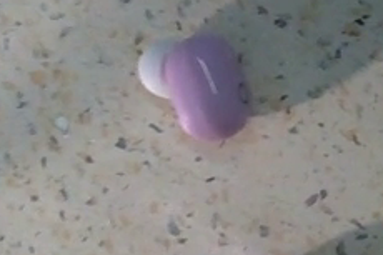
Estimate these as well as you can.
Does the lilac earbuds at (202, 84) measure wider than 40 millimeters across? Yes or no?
No.
